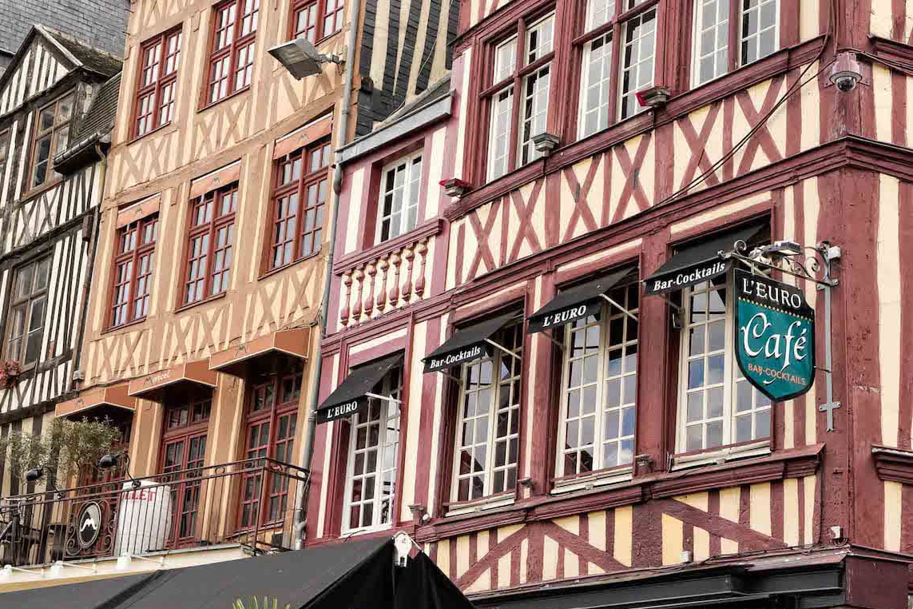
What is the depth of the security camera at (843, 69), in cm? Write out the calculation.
Endpoints: (846, 51), (846, 91)
Real span ≈ 23.9 cm
Span in pixels = 91 - 51 = 40 px
Focal length ≈ 1610 px
Distance = focal length × real span / span in pixels = 1610 × 23.9 / 40 = 962.0 cm
